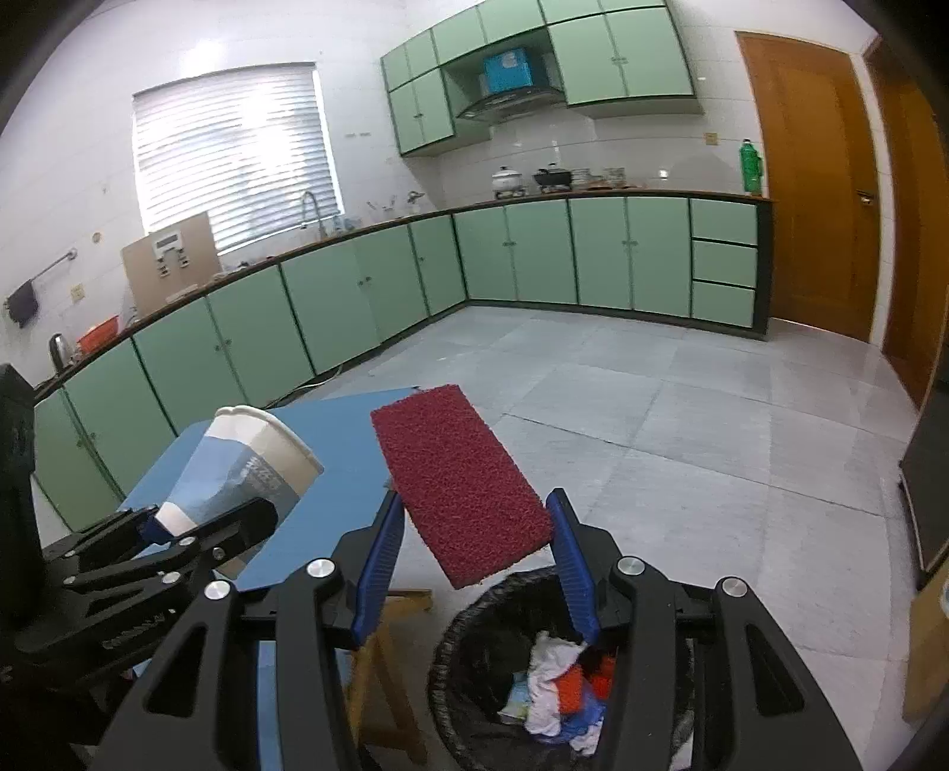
gripper opening for the dark red sponge:
38 millimeters.
farther target (the trash bin, the blue cloth @ 344,499):
The trash bin.
